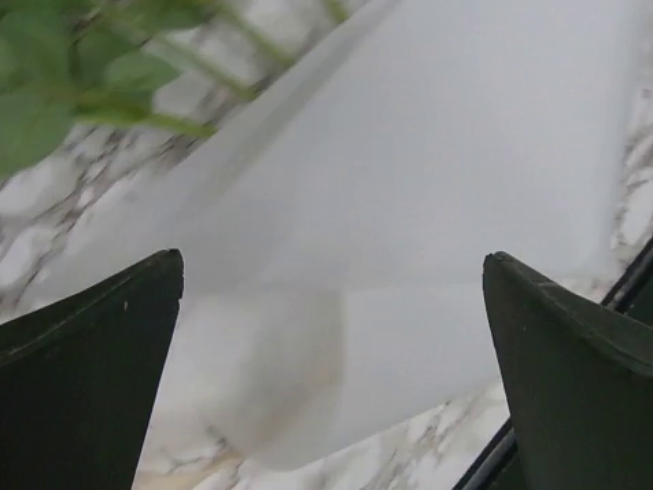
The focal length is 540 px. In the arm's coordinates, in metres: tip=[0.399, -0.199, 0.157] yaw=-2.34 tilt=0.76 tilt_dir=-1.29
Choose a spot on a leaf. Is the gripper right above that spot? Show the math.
Leaf: at (18, 126)
Going straight down, the gripper lands at: (221, 171)
Gap right in the picture ≈ -0.082 m
Gap up in the picture ≈ 0.032 m
Picture right, in the arm's axes = (cos(yaw), sin(yaw)) = (cos(-2.34), sin(-2.34)) = (-0.696, -0.718)
Picture up, in the arm's axes = (-sin(yaw), cos(yaw)) = (0.718, -0.696)
Move = gap right · picture right + gap up · picture up = -0.082 · (-0.696, -0.718) + 0.032 · (0.718, -0.696) = (0.080, 0.037) m
Goal = tip + move = (0.399, -0.199) + (0.080, 0.037) = (0.479, -0.162) m
Length of the move = √(0.080² + 0.037²) = 0.088 m
Lined up (within 0.02 m)? 0.088 ≥ 0.02, so no
